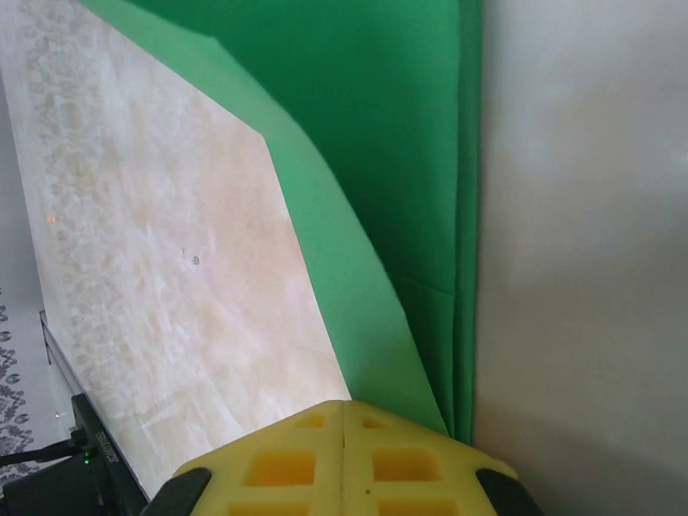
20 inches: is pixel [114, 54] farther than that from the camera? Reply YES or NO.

NO.

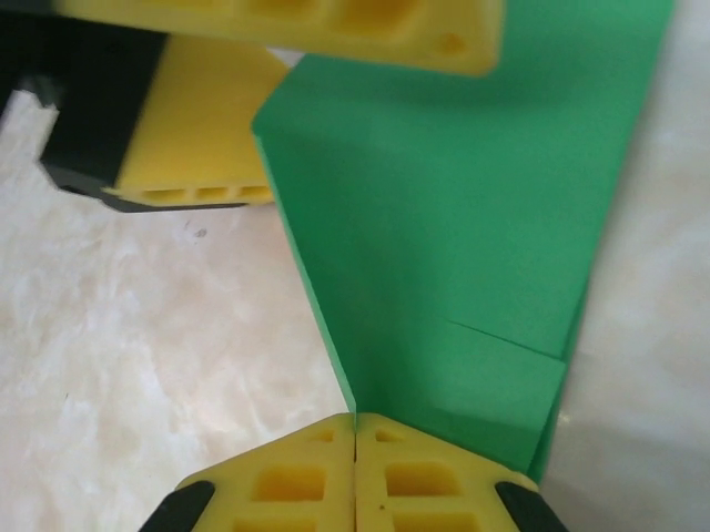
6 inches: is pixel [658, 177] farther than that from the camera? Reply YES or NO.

NO.

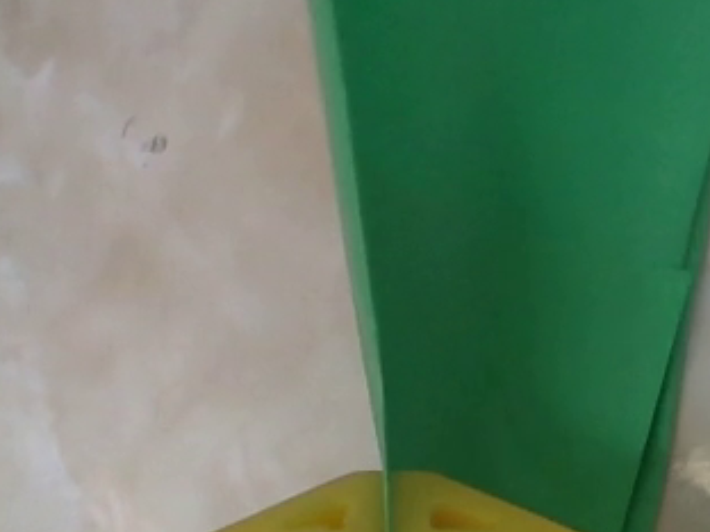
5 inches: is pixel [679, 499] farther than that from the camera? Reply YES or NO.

NO.

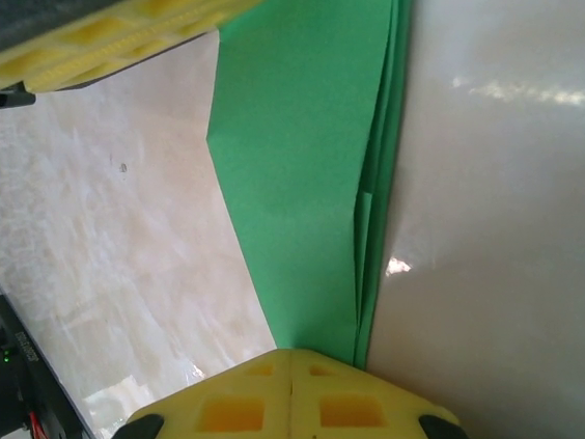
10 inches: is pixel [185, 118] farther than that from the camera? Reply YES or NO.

NO.

